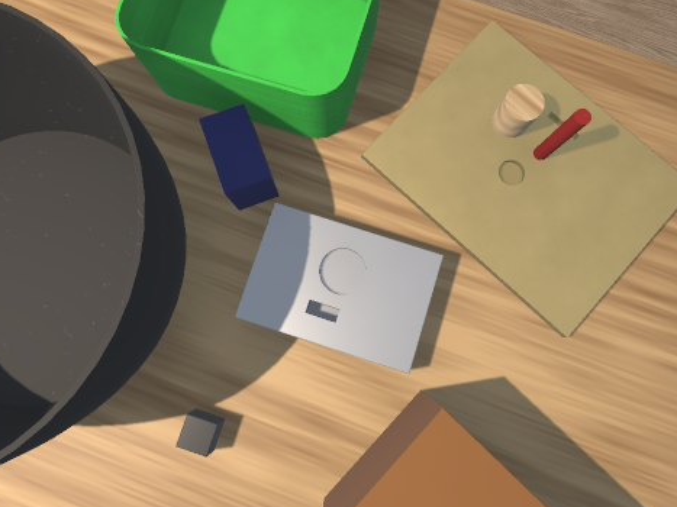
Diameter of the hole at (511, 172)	1.8 cm
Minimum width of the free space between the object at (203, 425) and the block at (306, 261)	6.5 cm
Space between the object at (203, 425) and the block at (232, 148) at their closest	13.5 cm
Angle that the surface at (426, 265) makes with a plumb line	90°
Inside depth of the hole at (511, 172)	0.5 cm
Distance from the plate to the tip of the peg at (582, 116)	6.3 cm
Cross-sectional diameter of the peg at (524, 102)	2.6 cm
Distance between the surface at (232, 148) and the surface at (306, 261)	8.5 cm
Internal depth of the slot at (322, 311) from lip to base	1.4 cm
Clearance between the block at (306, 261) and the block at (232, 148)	1.0 cm
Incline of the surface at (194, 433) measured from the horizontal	0°
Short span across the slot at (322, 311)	0.9 cm
